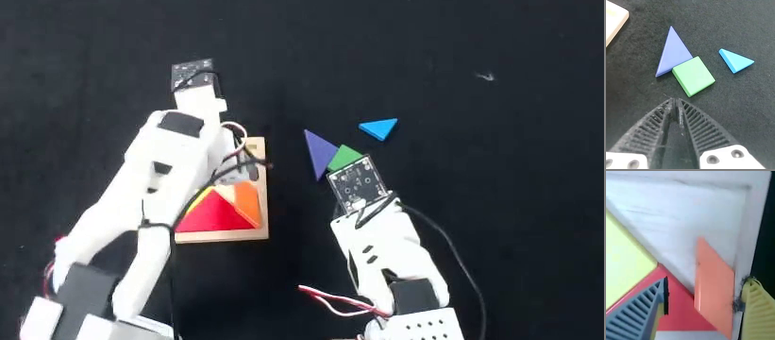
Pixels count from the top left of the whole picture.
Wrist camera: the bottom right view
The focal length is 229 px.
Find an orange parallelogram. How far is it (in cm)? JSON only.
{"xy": [715, 284], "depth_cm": 14.9}
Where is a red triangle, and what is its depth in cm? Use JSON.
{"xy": [684, 314], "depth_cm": 15.4}
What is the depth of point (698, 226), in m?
0.139
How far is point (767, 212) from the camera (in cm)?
13.9
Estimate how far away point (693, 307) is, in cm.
15.2
